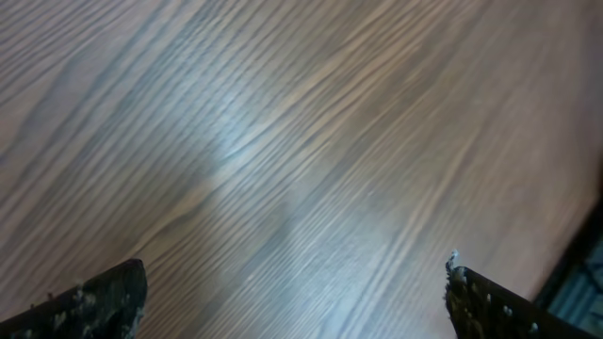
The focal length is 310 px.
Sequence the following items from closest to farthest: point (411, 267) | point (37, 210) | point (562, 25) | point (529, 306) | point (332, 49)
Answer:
point (529, 306) → point (37, 210) → point (332, 49) → point (411, 267) → point (562, 25)

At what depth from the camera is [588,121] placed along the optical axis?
379 mm

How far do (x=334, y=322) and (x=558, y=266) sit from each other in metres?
0.300

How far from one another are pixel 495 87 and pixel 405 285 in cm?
23.2

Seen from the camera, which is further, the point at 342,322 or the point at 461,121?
the point at 461,121

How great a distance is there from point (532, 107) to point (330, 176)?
10.36 inches

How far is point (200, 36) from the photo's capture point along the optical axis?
232 millimetres

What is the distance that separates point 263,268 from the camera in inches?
10.03

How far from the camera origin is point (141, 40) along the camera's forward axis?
220 mm

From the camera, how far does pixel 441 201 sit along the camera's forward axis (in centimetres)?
31.1

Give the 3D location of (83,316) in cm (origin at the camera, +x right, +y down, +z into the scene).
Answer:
(-5.0, 3.3, 6.8)

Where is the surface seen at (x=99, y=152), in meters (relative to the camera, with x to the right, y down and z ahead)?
(-0.143, -0.013, 0.214)

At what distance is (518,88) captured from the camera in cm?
33.9

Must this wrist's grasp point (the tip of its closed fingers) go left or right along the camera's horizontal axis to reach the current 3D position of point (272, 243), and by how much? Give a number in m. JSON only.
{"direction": "left", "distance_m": 0.024}

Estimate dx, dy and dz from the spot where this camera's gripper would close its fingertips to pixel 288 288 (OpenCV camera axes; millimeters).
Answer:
(-11, 68, 167)

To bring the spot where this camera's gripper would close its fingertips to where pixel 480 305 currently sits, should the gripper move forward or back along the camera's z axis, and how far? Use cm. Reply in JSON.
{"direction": "back", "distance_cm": 1.7}

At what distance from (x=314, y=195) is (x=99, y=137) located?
168 millimetres

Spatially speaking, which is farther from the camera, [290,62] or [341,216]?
[341,216]

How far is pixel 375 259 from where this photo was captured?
0.948 feet

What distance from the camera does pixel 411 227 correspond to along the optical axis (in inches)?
11.83

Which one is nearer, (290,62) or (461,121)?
(290,62)

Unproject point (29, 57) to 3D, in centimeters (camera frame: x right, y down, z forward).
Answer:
(-17.9, -7.4, 20.0)

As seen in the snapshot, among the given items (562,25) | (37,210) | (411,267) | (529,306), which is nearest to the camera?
(529,306)

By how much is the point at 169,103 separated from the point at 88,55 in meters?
0.060

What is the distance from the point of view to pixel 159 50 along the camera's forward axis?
22.4 centimetres

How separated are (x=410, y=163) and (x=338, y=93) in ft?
0.323

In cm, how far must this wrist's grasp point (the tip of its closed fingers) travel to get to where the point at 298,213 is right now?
16.8
